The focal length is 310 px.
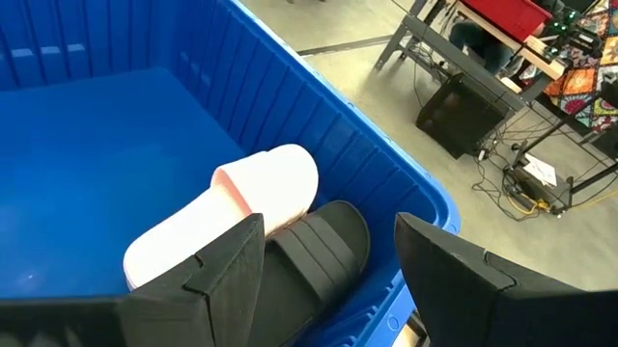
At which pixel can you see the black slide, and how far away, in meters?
(319, 255), 0.333 meters

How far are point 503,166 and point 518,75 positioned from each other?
1126 mm

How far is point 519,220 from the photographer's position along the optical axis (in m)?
2.49

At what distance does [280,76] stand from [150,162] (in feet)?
0.75

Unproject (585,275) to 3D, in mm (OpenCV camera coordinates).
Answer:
(2101, 779, 2367)

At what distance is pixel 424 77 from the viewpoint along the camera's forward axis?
137.94 inches

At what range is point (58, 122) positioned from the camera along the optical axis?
0.44m

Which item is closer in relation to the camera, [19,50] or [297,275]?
[297,275]

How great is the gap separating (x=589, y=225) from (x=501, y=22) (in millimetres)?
2061

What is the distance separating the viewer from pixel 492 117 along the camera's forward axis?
7.765 ft

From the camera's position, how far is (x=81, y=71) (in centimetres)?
49.5

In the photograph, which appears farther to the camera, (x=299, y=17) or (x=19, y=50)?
(x=299, y=17)

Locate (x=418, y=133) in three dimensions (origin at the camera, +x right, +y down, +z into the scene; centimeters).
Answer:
(94.2, -33.3, 269.5)

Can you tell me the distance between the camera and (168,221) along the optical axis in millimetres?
335

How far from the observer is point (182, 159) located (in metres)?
0.49

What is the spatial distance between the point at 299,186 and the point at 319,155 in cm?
7.2

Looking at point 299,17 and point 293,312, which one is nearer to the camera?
point 293,312

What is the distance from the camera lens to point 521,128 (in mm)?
3499
